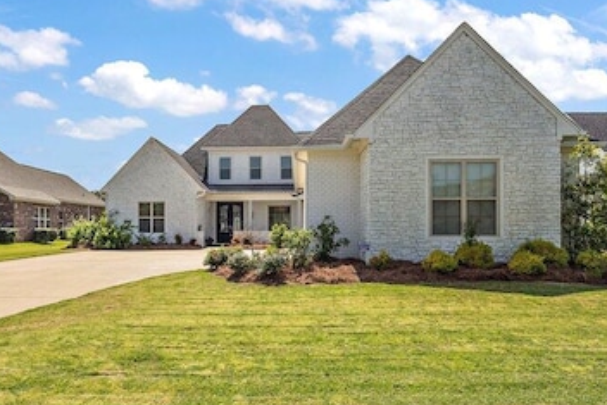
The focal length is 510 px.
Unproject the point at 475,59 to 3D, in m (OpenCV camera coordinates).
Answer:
(4.29, -3.60, 13.75)

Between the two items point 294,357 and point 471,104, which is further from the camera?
point 471,104

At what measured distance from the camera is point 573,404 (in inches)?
191

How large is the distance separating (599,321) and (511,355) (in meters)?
2.87

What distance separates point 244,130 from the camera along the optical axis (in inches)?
1257

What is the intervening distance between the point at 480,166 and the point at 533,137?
1447mm

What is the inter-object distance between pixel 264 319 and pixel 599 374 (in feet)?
14.4

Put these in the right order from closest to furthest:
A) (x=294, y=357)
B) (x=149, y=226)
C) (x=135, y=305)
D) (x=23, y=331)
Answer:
(x=294, y=357), (x=23, y=331), (x=135, y=305), (x=149, y=226)

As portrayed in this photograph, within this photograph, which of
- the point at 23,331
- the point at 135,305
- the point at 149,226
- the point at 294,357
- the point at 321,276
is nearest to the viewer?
the point at 294,357

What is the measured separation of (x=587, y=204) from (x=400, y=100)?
18.0ft

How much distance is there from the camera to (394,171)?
13676 millimetres

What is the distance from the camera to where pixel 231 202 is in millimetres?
31006

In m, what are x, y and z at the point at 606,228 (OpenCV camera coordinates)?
(7.59, 0.70, 13.79)

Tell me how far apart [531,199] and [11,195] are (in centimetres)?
2989

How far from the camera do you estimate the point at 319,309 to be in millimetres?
8817

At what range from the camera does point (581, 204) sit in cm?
1404

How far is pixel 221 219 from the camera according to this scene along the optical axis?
31.1 m

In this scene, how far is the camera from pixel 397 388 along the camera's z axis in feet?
16.6

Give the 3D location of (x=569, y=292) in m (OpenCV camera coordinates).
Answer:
(5.32, 1.84, 10.83)

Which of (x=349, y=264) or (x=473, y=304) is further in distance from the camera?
(x=349, y=264)

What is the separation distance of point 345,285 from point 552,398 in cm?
657

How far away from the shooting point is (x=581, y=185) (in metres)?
14.1

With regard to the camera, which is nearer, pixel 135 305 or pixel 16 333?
pixel 16 333
